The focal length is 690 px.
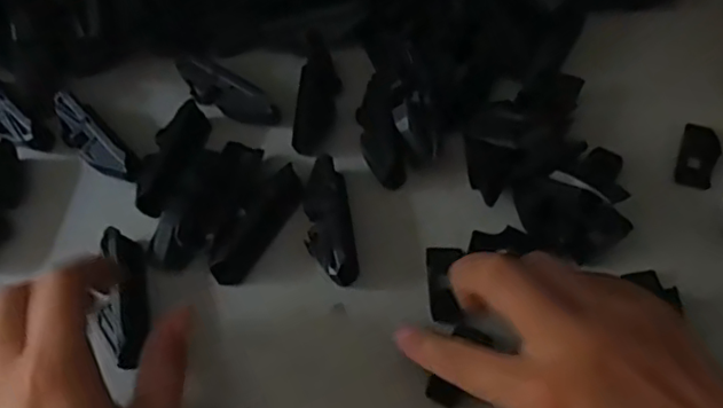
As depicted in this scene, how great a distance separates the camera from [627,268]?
354mm

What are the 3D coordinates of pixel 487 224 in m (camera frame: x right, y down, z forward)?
(0.065, 0.011, 0.358)

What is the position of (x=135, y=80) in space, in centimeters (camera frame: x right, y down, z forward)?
(-14.0, -7.6, 42.3)

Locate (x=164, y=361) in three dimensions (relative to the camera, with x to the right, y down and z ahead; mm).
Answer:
(-78, 62, 266)

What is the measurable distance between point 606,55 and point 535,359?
9.81 inches

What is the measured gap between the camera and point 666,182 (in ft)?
1.243

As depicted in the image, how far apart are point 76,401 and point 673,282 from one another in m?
0.281

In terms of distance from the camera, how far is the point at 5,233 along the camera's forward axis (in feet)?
1.175

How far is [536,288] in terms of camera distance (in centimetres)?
25.8

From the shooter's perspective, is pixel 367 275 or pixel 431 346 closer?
pixel 431 346

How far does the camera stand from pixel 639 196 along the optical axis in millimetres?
372

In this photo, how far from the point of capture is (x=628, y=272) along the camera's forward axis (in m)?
0.353

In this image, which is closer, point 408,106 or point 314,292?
point 314,292

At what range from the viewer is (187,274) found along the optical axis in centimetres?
35.1

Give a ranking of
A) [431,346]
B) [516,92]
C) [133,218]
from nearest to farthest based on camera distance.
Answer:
[431,346] < [133,218] < [516,92]

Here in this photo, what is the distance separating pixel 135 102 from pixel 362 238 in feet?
0.548

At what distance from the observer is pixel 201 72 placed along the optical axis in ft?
1.324

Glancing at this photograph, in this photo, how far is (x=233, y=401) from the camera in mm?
318

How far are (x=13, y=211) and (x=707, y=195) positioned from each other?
37.6 cm

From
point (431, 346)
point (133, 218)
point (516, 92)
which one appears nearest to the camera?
point (431, 346)

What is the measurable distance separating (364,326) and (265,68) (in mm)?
178

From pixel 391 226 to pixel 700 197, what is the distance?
0.168 metres
